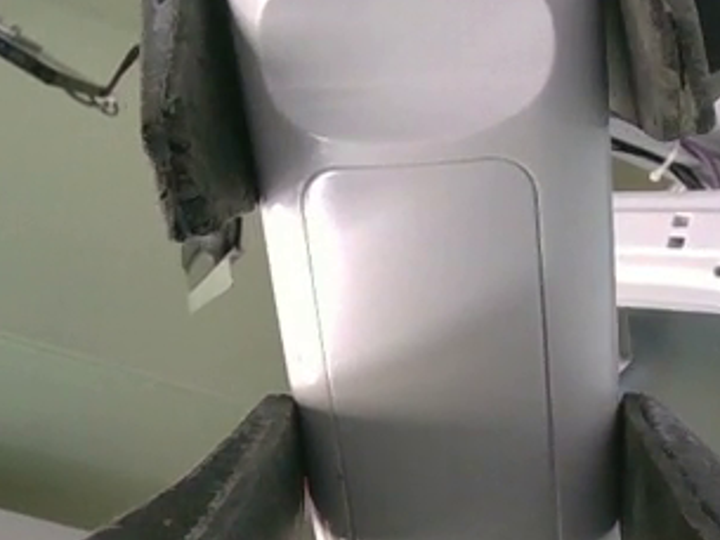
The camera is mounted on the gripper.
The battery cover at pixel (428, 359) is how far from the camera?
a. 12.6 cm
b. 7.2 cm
a. 12.6 cm
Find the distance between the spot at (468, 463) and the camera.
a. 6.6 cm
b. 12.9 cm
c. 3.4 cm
b. 12.9 cm
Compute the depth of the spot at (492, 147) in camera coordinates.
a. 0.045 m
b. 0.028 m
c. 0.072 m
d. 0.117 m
d. 0.117 m
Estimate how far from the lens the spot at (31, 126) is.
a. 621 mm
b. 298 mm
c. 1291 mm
c. 1291 mm
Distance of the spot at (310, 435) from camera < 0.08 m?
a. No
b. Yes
a. No
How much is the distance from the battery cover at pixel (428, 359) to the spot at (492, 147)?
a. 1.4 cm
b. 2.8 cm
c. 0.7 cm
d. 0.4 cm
b. 2.8 cm
